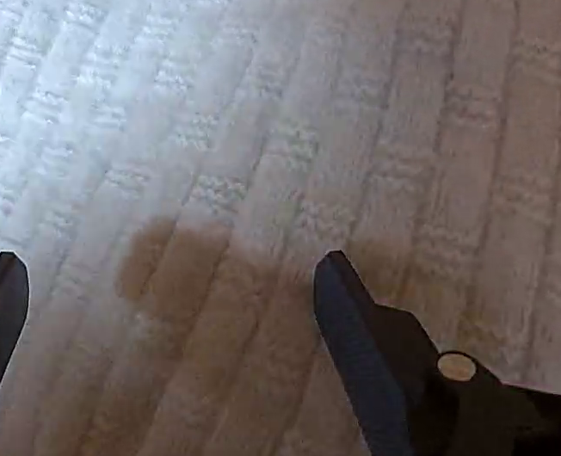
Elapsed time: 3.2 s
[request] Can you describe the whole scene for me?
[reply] A pale, textured fabric with ribbed stripes and small zigzag patches fills the view, and it has a brownish mark on it. Dark gripper fingers reach in from the left and right edges. The light is brighter and cooler at the upper left, while the rest looks dimmer and warmer.
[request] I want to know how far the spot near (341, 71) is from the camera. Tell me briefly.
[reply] Close to 14.5 centimetres.
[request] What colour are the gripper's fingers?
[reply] Black or dark grey
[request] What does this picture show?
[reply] It shows a close-up of the dark fingers of a gripper over a light, patterned fabric with a brownish patch on it.
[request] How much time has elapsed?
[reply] 3.2 s
